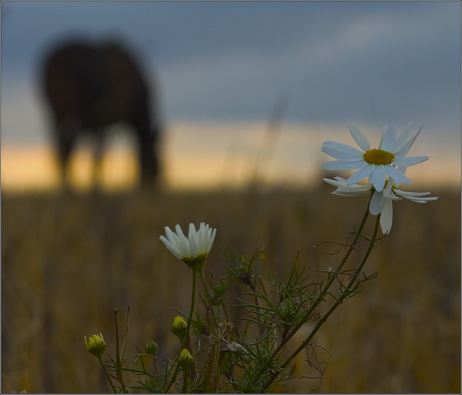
true width of the thin branching stem at (314,303) = 2mm
the white daisy flower at (379,197) vs the white petal at (343,165) (larger) = the white daisy flower
camera depth of the white petal at (343,165) = 337mm
